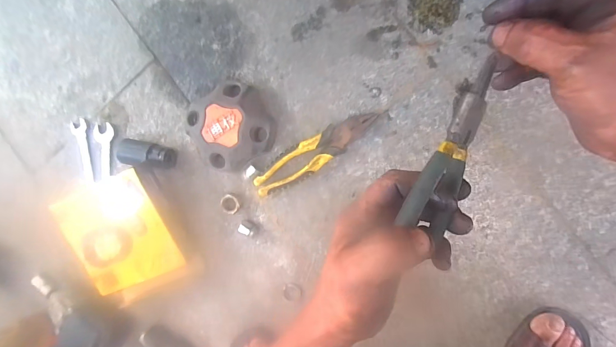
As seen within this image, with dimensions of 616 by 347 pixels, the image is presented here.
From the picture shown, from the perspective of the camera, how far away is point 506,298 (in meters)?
0.425

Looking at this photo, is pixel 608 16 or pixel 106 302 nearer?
pixel 608 16

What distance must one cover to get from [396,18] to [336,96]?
13.0cm

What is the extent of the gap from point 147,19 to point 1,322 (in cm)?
72.7

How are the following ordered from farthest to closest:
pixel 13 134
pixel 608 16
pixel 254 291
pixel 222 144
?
pixel 13 134, pixel 254 291, pixel 222 144, pixel 608 16

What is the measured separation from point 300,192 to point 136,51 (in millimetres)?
341

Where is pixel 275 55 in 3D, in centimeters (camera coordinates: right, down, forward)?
(-4.7, -17.1, 45.8)

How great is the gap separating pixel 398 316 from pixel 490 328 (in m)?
0.121

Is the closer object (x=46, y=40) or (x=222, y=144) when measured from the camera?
(x=222, y=144)

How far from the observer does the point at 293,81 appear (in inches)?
18.08

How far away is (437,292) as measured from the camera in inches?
17.53

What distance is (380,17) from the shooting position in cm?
43.3

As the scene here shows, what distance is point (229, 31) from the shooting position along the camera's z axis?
0.470 metres

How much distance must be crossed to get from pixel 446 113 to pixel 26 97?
0.678 metres

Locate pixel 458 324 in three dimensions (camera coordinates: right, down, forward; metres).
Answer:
(0.209, 0.210, 0.439)

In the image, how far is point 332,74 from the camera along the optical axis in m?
0.447

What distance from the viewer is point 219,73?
47.7cm

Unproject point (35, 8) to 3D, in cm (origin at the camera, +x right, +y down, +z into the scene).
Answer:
(-44.3, -26.8, 51.5)

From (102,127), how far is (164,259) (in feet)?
0.793

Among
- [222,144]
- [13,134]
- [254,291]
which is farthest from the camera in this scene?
[13,134]

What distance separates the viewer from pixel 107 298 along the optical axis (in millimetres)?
514

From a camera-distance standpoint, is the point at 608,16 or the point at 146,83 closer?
the point at 608,16

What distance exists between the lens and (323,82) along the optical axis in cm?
45.1
